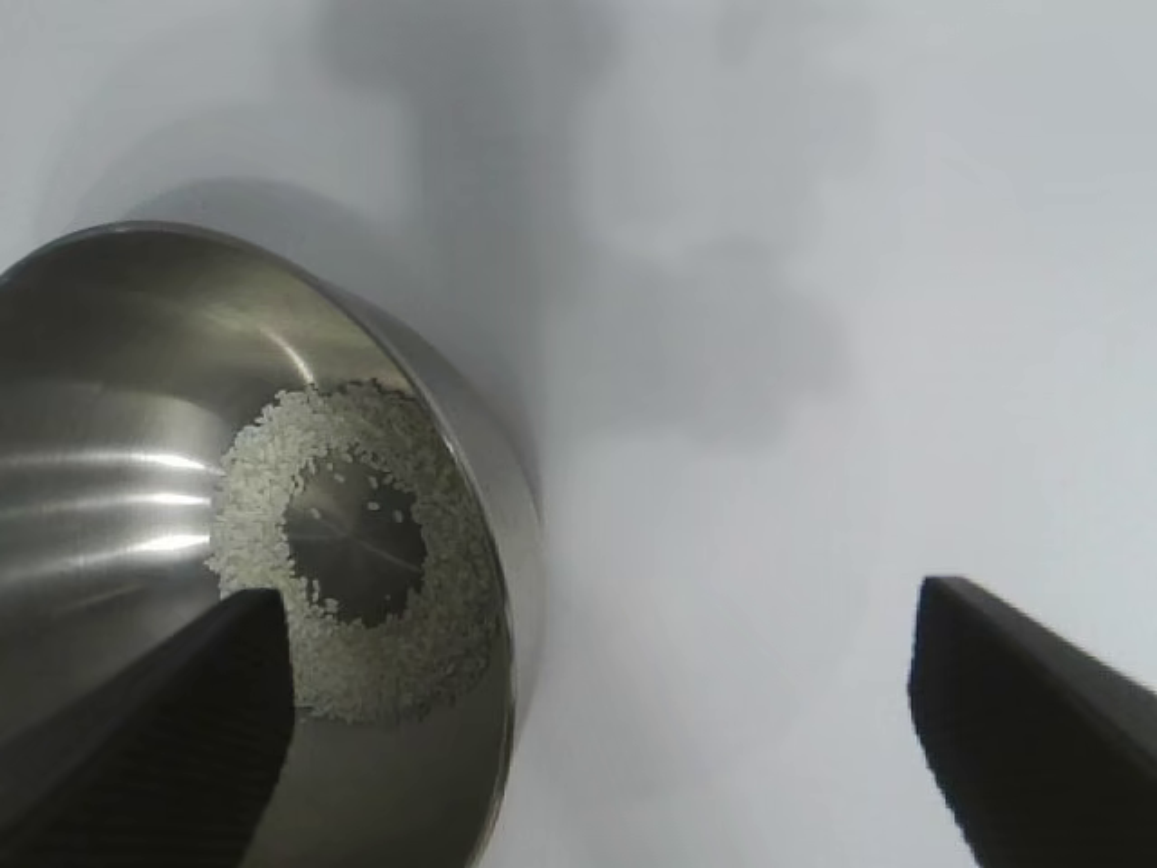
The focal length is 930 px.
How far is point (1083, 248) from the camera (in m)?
0.268
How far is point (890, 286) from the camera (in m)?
0.284
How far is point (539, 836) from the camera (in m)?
0.325
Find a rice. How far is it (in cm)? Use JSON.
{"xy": [387, 673], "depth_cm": 32.9}
